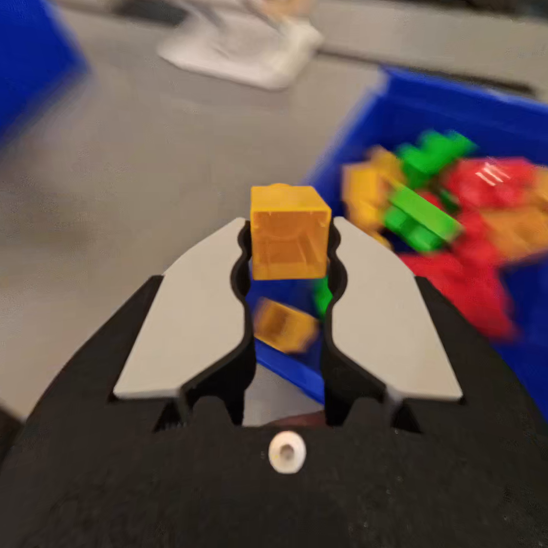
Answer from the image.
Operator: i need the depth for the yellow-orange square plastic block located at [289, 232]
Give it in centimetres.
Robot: 11.9cm or so.
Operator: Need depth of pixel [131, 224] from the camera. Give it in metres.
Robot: Estimated at 0.370m.
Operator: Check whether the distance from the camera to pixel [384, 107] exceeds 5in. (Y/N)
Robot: Y.
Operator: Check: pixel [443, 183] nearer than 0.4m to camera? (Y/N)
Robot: Y.
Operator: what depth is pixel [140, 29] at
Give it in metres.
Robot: About 0.541m from the camera.
